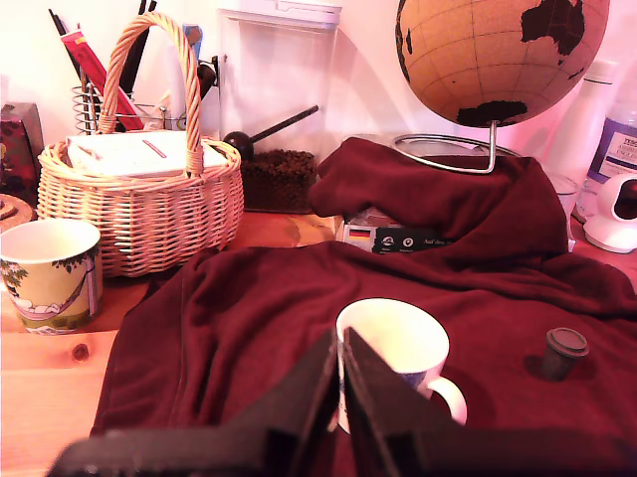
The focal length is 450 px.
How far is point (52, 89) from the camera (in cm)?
67.0
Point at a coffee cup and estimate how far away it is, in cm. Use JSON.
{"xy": [72, 272], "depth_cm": 38.9}
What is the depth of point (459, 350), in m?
0.444
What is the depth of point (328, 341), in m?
0.119
